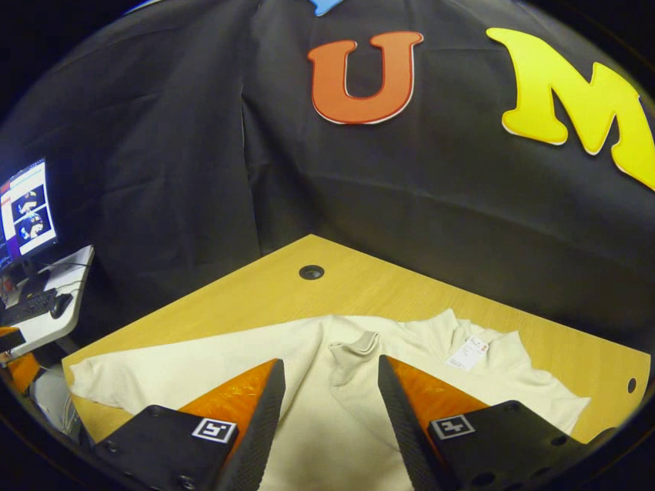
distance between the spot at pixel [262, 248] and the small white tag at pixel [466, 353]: 82.3 cm
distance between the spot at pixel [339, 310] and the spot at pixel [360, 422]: 23.7 cm
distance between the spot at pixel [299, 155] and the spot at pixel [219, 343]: 56.8 cm
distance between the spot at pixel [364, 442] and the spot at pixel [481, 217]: 45.5 cm
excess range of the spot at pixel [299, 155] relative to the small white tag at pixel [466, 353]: 35.4 cm
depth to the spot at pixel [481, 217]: 40.1 cm
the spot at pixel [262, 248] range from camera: 95.3 cm
